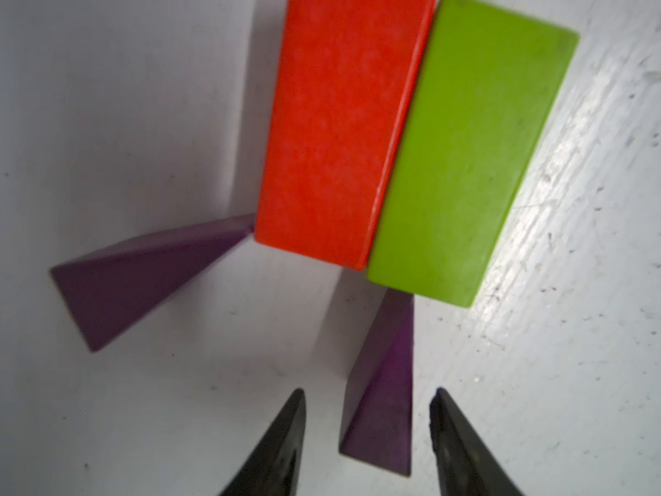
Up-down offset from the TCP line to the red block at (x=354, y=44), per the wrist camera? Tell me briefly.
Approximately 3.8 inches up.
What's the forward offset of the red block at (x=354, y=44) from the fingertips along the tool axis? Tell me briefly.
Roughly 0.2 inches ahead of the tips.
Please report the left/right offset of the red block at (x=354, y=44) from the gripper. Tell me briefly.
Around 0.1 inches to the left.
